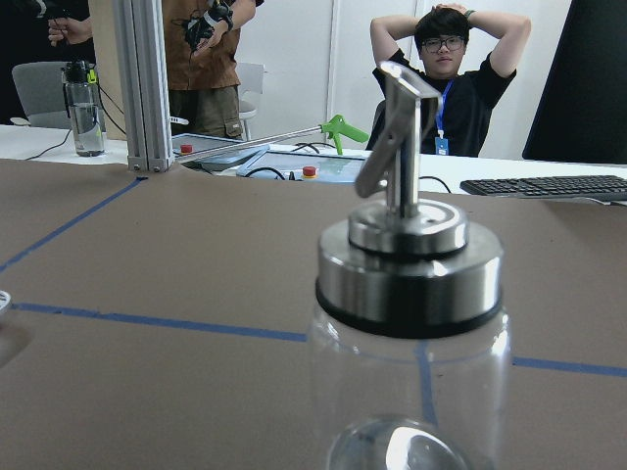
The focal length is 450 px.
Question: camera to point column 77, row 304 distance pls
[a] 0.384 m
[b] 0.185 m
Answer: [a] 0.384 m

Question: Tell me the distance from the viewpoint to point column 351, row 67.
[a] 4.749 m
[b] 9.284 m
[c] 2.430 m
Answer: [c] 2.430 m

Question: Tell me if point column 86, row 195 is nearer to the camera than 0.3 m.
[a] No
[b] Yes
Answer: [a] No

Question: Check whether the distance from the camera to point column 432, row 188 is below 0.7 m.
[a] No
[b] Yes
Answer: [a] No

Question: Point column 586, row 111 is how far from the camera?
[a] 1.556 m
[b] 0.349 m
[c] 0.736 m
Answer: [c] 0.736 m

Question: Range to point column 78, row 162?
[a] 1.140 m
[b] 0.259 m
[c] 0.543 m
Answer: [a] 1.140 m

